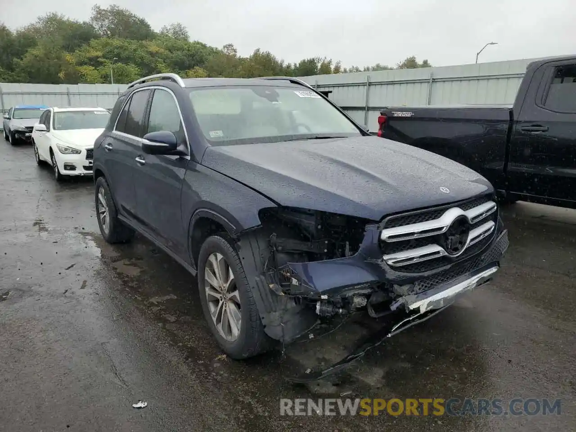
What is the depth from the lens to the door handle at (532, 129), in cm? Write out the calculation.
Edges: (520, 128), (548, 128)
True size across the line of sight ≈ 34.7 cm
Size in the image = 548 − 520 = 28 px
Focal length ≈ 460 px
Distance from the camera = focal length × true size ÷ size in the image = 460 × 34.7 ÷ 28 = 570.1 cm
